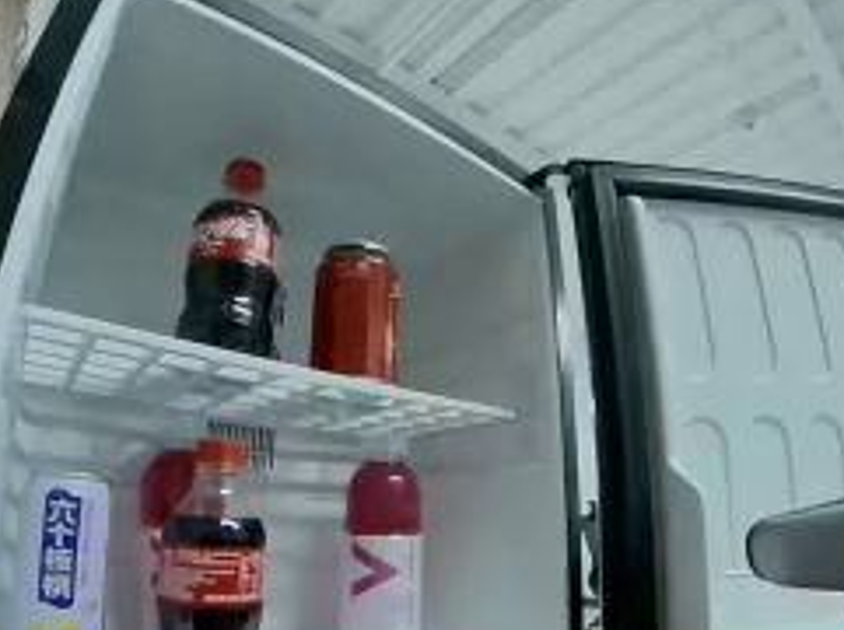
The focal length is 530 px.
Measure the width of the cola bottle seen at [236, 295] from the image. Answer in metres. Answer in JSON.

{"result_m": 0.056}

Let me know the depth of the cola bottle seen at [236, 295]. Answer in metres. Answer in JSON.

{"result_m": 0.318}

